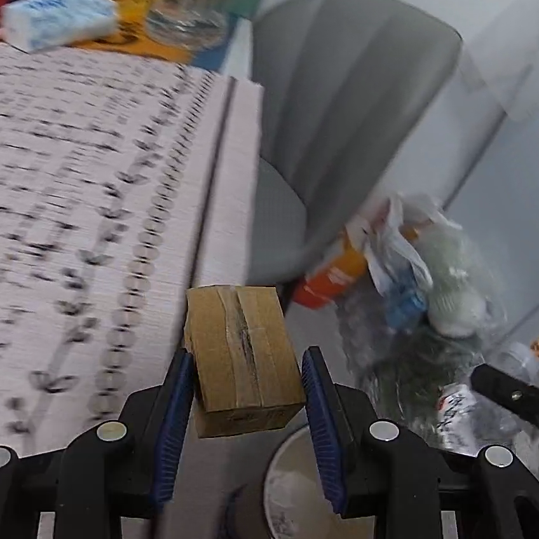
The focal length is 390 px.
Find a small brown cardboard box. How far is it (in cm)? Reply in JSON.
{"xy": [236, 334], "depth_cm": 12.3}
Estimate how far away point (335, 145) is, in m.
0.716
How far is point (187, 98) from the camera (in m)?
0.373
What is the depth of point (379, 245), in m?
1.000
